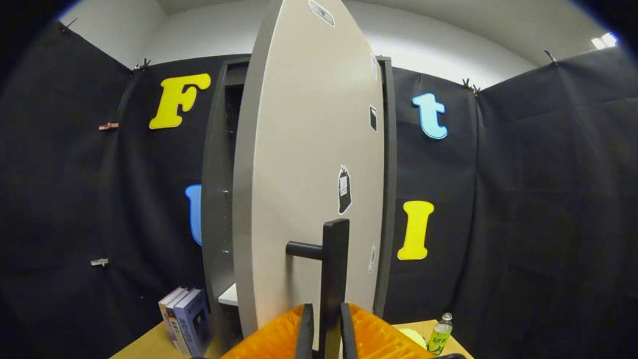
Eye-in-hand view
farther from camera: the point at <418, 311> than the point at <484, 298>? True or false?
true
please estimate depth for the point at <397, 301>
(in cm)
approx. 107.8 centimeters
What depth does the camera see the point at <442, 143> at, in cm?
approx. 114.5 centimeters
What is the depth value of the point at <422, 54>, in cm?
approx. 123.3 centimeters
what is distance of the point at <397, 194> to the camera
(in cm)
approx. 110.2 centimeters
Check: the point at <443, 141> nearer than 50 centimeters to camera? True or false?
false
